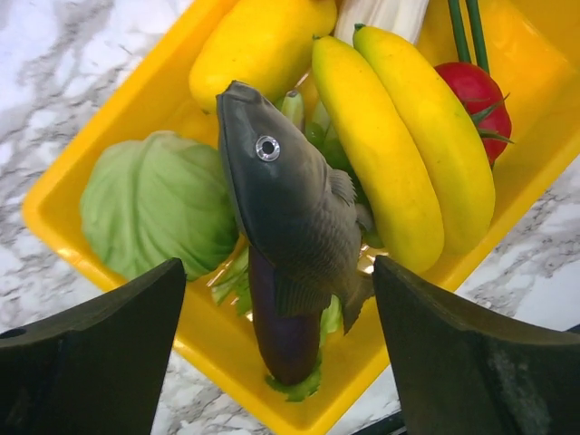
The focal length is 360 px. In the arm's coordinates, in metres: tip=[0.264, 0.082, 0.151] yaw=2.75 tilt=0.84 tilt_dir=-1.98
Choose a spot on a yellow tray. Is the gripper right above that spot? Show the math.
Yellow tray: pixel (118, 100)
Where the gripper would land: (278, 260)
Error right in the picture ~ -0.098 m
Error up in the picture ~ 0.091 m
Picture right, in the arm's axes = (cos(yaw), sin(yaw)) = (cos(2.75), sin(2.75)) = (-0.924, 0.382)
Picture up, in the arm's axes = (-sin(yaw), cos(yaw)) = (-0.382, -0.924)
Move = error right * picture right + error up * picture up = -0.098 * (-0.924, 0.382) + 0.091 * (-0.382, -0.924) = (0.056, -0.122) m
Goal = tip + move = (0.264, 0.082) + (0.056, -0.122) = (0.320, -0.040) m
Length of the move = sqrt(0.056**2 + (-0.122)**2) = 0.134 m
Lined up (within 0.02 m)? 0.134 >= 0.02, so no
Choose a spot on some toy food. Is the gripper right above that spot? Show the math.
Toy food: pixel (381, 163)
Where the gripper would land: (278, 260)
Error right in the picture ~ 0.054 m
Error up in the picture ~ 0.047 m
Picture right, in the arm's axes = (cos(yaw), sin(yaw)) = (cos(2.75), sin(2.75)) = (-0.924, 0.382)
Picture up, in the arm's axes = (-sin(yaw), cos(yaw)) = (-0.382, -0.924)
Move = error right * picture right + error up * picture up = 0.054 * (-0.924, 0.382) + 0.047 * (-0.382, -0.924) = (-0.068, -0.023) m
Goal = tip + move = (0.264, 0.082) + (-0.068, -0.023) = (0.196, 0.059) m
Length of the move = sqrt((-0.068)**2 + (-0.023)**2) = 0.072 m
Lined up (within 0.02 m)? 0.072 >= 0.02, so no
